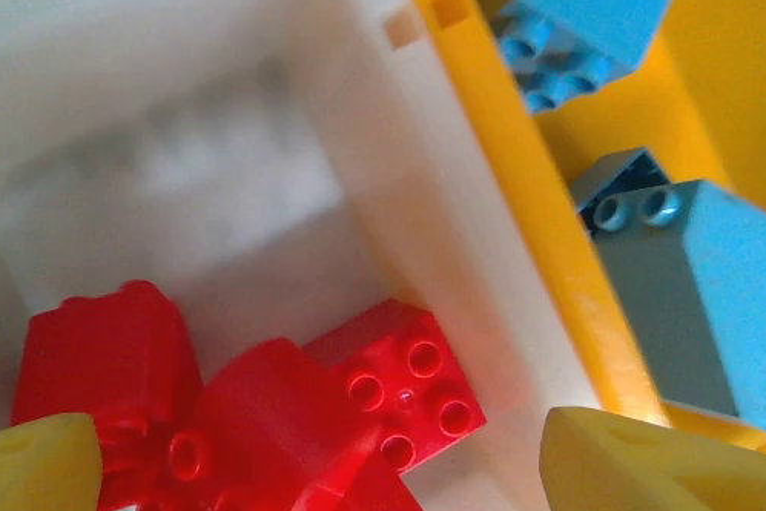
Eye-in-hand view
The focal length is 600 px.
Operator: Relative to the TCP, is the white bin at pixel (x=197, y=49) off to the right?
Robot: No.
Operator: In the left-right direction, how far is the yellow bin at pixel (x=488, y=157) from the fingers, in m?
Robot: right: 0.031
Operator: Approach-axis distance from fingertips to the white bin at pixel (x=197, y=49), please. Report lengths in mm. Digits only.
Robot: 82
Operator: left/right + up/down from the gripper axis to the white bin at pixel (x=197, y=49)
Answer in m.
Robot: left: 0.030 and up: 0.045
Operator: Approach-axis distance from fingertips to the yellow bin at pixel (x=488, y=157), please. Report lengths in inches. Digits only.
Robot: 1.3
